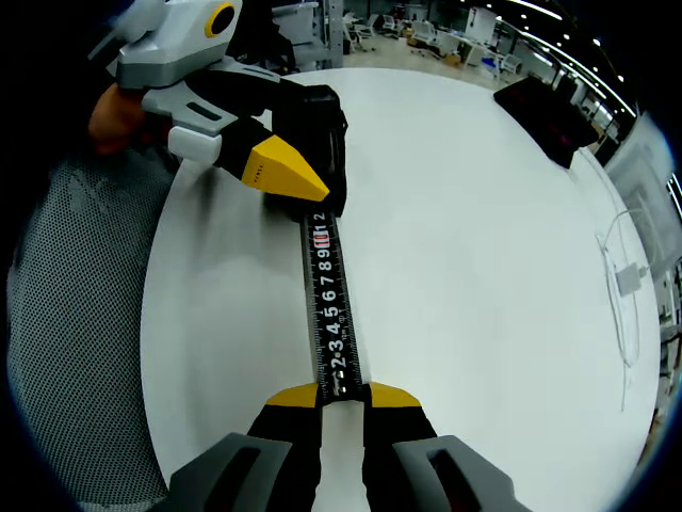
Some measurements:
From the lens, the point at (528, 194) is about 17.6 cm away.
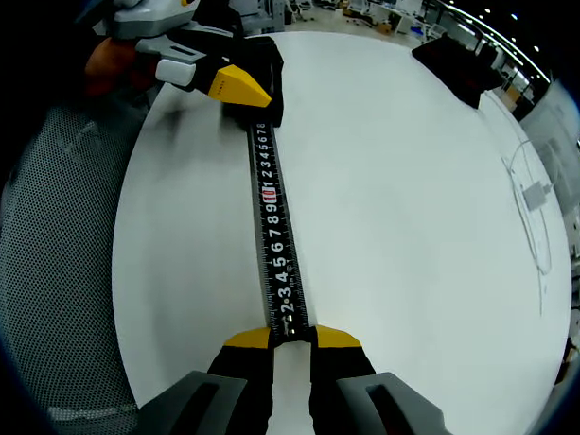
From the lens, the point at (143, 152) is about 17.7 cm away.
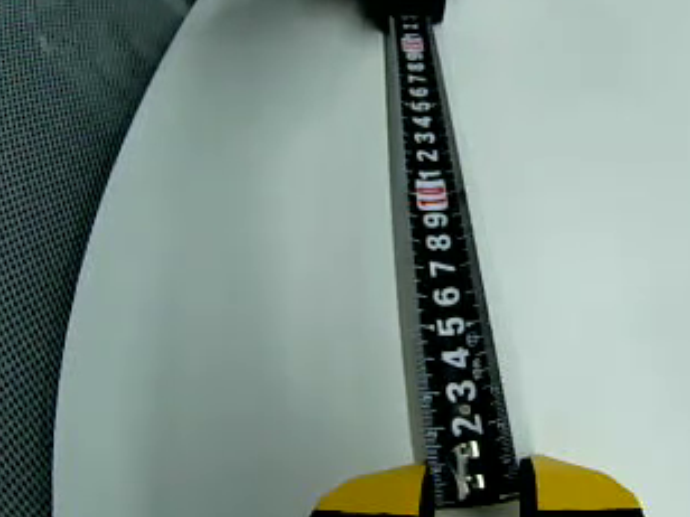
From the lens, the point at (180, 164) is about 21.8 cm away.
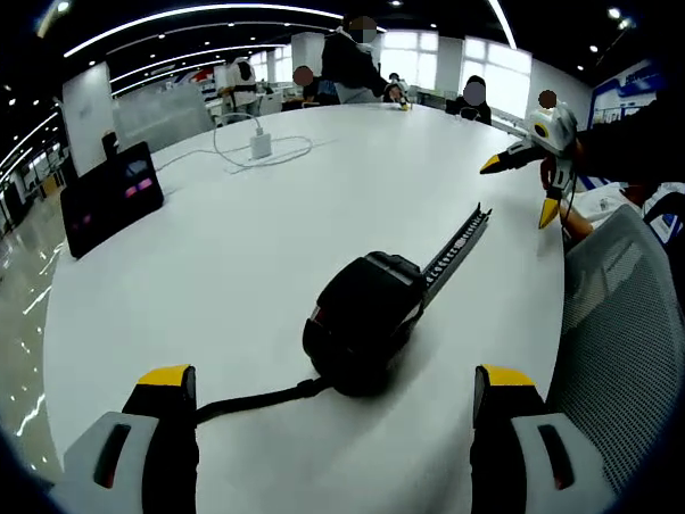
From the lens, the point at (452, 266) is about 24.2 cm away.
